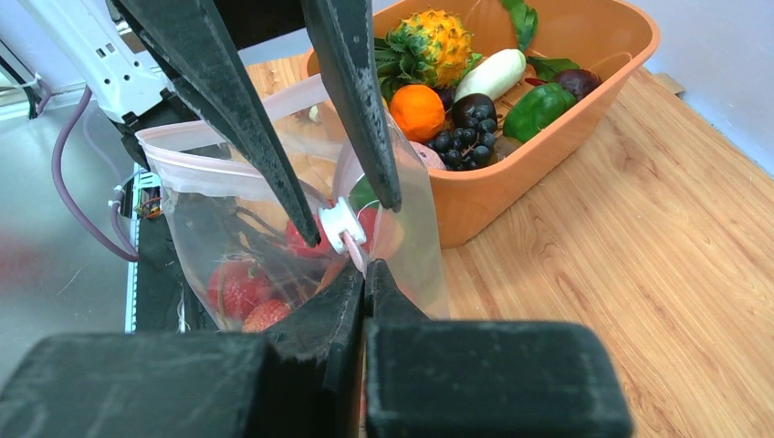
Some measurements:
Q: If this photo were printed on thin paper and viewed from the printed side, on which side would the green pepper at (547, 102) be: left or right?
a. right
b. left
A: a
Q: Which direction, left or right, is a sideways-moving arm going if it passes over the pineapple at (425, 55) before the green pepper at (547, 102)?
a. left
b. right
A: b
